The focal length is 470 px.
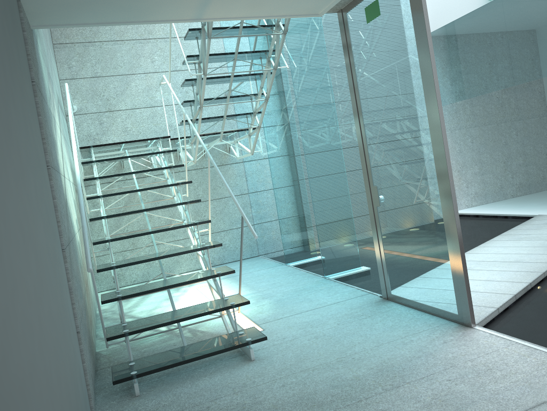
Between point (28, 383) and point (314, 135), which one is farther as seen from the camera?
point (314, 135)

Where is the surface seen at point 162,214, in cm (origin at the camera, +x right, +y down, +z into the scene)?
(-132, 31, 563)

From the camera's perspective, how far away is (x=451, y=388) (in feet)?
6.47

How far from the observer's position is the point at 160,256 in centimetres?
315

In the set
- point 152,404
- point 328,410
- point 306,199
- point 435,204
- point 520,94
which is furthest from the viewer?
point 520,94

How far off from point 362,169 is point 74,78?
3671 millimetres

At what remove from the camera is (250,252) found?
600 centimetres

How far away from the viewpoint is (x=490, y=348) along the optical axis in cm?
228

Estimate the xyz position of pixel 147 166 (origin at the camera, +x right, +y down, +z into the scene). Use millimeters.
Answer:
(-1400, -247, 5245)

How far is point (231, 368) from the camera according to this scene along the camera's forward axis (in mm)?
2557

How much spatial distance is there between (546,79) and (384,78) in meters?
6.27

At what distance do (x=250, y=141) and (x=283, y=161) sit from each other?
0.54m

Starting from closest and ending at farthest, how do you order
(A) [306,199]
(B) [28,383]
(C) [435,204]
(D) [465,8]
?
1. (B) [28,383]
2. (C) [435,204]
3. (A) [306,199]
4. (D) [465,8]

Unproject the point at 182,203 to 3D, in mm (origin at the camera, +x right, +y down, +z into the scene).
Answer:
(-703, 113, 3678)

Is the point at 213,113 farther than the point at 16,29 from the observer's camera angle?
Yes

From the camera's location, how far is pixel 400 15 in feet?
8.89

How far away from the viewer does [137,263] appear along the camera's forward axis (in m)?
3.10

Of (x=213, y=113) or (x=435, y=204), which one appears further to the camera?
(x=213, y=113)

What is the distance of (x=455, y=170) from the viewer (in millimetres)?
7175

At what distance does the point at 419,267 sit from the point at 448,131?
4.76 m

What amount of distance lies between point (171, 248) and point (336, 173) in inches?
107

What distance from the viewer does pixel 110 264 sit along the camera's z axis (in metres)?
3.15

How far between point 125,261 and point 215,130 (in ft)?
9.75
